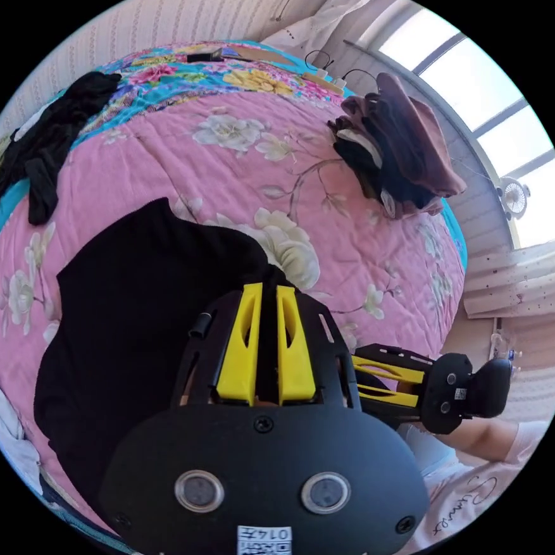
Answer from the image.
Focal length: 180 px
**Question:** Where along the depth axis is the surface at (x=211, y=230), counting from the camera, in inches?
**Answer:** The camera is 7.9 in from the surface at (x=211, y=230).

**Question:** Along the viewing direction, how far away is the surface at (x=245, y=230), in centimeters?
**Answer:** About 23.1 cm.

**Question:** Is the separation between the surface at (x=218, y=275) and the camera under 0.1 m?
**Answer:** no

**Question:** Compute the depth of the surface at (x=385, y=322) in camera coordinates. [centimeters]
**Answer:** Maybe 27.5 cm.

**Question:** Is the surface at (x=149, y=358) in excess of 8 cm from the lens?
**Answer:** yes

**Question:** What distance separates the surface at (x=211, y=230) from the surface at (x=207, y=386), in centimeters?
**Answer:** I'd say 18.0 cm.

